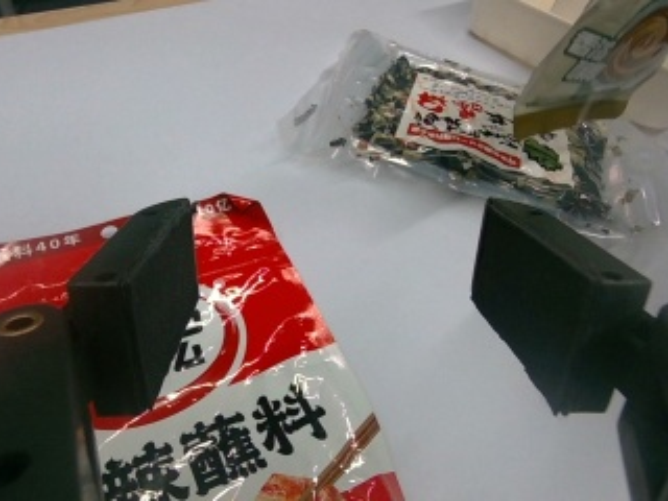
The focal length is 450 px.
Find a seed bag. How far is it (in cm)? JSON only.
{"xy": [401, 109], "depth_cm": 32.7}
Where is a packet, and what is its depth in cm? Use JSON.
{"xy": [261, 397], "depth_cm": 18.3}
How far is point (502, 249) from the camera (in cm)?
9.9
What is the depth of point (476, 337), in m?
0.224
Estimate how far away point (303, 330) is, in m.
0.208
